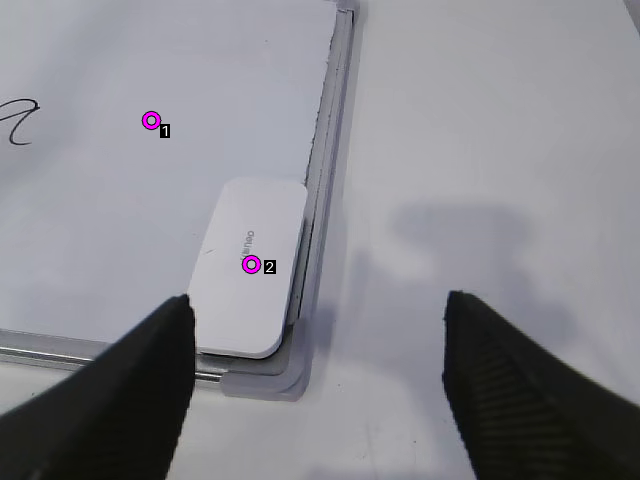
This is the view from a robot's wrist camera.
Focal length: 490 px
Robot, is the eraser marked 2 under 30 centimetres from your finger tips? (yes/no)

yes

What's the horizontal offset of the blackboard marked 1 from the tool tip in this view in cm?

The TCP must translate sideways to align with the blackboard marked 1, by 13.8 centimetres to the left.

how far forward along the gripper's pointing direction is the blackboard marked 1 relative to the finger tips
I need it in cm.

The approach depth from the fingertips to the blackboard marked 1 is about 33.0 centimetres.

